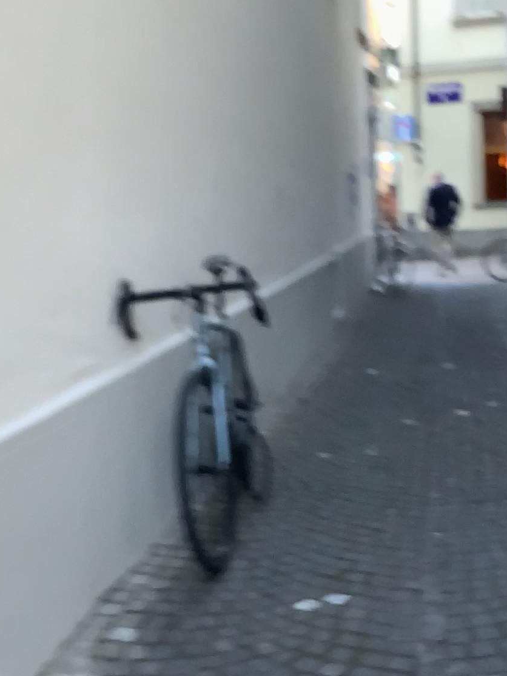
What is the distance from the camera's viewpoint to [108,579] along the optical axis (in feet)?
10.5

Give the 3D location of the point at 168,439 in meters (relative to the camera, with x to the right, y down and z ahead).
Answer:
(-0.33, 0.39, 3.75)

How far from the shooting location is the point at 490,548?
3458mm

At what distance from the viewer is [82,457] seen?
9.90 ft

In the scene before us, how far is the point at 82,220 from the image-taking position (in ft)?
10.4

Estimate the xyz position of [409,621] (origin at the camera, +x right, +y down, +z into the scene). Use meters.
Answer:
(0.47, 0.85, 2.92)

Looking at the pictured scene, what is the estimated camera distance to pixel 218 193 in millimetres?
4905

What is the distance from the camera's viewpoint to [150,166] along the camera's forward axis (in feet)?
12.7

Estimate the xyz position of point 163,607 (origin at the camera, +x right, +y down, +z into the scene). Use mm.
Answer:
(-278, 837, 3045)

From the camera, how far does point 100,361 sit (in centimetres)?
329

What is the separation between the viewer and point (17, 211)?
2.70m

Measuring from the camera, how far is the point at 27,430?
8.68 feet
